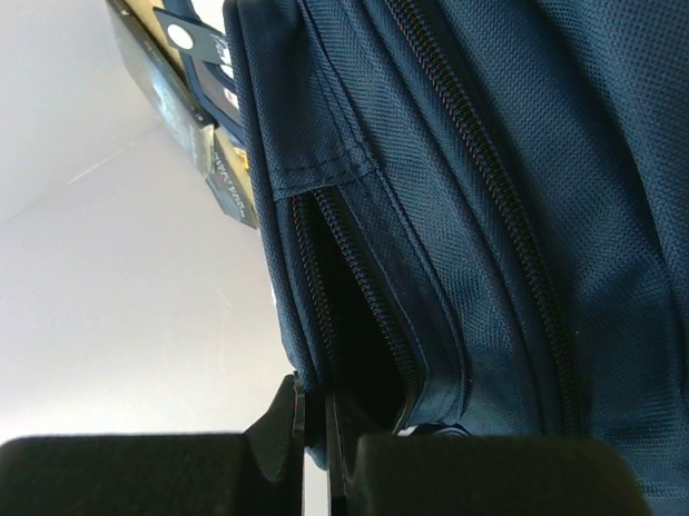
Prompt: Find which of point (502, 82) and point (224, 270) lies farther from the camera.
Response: point (224, 270)

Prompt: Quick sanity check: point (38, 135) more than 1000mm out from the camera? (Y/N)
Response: N

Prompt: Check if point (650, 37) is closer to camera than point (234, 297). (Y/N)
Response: Y

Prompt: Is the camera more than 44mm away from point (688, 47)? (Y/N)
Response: Y

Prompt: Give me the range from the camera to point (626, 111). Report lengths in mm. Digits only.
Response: 99

